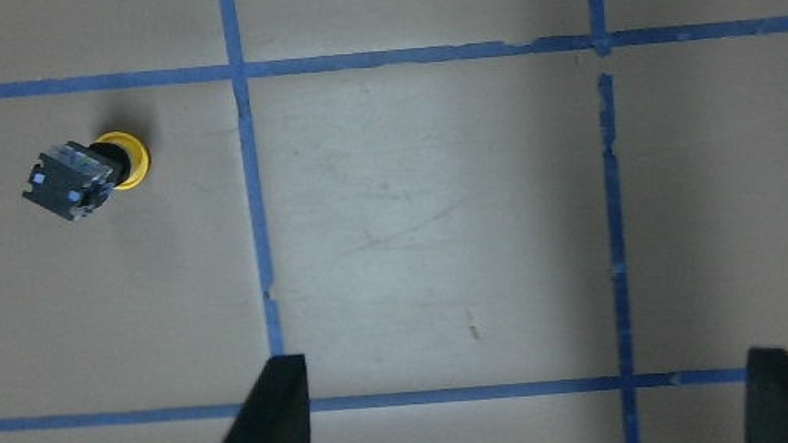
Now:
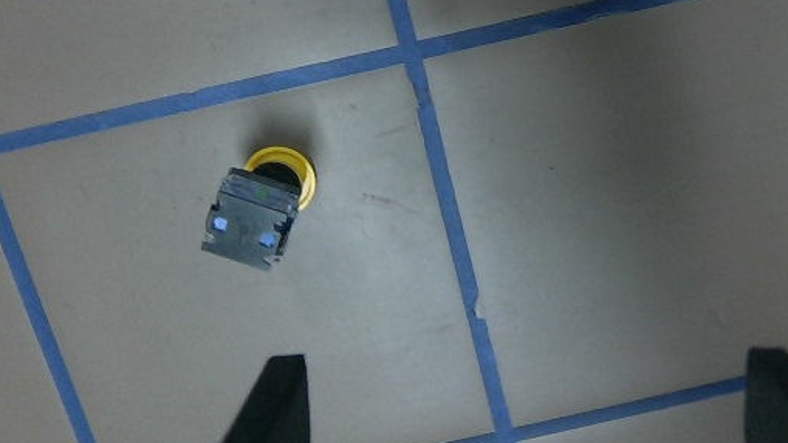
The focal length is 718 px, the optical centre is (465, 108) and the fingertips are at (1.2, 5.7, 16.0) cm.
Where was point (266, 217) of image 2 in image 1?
[76, 179]
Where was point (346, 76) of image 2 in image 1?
[183, 83]
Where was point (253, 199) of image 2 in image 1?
[69, 164]
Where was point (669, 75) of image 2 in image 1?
[448, 118]
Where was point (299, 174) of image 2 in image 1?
[132, 156]
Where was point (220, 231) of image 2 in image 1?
[37, 184]
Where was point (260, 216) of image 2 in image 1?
[71, 177]
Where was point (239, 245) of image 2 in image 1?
[50, 197]
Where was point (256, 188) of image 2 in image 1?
[78, 157]
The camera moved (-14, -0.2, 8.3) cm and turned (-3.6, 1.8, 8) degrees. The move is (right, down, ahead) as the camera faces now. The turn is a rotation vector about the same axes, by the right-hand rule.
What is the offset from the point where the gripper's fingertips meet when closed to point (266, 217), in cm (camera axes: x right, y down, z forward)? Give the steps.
In image 1: (76, 179)
Lens distortion: small
Without the rotation = (76, 179) rotated by (3.6, -1.8, -8) degrees = (60, 190)
Disparity in x = 60 − 266 = -206 px
Pixels from centre = 60 − 465 = -405 px
Depth = (focal length × move right − pixels from centre × move ahead) ÷ disparity = (718 × (-14) − (-405) × 8.3) ÷ (-206) = (-10052 − (-3361.5)) ÷ (-206) = -6690.5 ÷ (-206) = 32.5 cm
Right of the camera = (x − centre x) × depth ÷ focal length = (266 − 465) × 32.5 ÷ 718 = -9.0 cm
Down from the camera = (y − centre y) × depth ÷ focal length = (217 − 108) × 32.5 ÷ 718 = 4.9 cm
Offset = (right, down, depth) − fingertips = (-9.0, 4.9, 32.5) − (1.2, 5.7, 16.0) = (-10.2, -0.8, 16.5) cm
Between the fingers? no
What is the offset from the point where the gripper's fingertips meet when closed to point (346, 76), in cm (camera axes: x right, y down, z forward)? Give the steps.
In image 1: (183, 83)
Lens distortion: small
Without the rotation = (183, 83) rotated by (3.6, -1.8, -8) degrees = (152, 79)
Disparity in x = 152 − 346 = -194 px
Pixels from centre = 152 − 465 = -313 px
Depth = (focal length × move right − pixels from centre × move ahead) ÷ disparity = (718 × (-14) − (-313) × 8.3) ÷ (-194) = (-10052 − (-2597.9)) ÷ (-194) = -7454.1 ÷ (-194) = 38.4 cm
Right of the camera = (x − centre x) × depth ÷ focal length = (346 − 465) × 38.4 ÷ 718 = -6.4 cm
Down from the camera = (y − centre y) × depth ÷ focal length = (76 − 108) × 38.4 ÷ 718 = -1.7 cm
Offset = (right, down, depth) − fingertips = (-6.4, -1.7, 38.4) − (1.2, 5.7, 16.0) = (-7.6, -7.4, 22.4) cm
Between the fingers? no
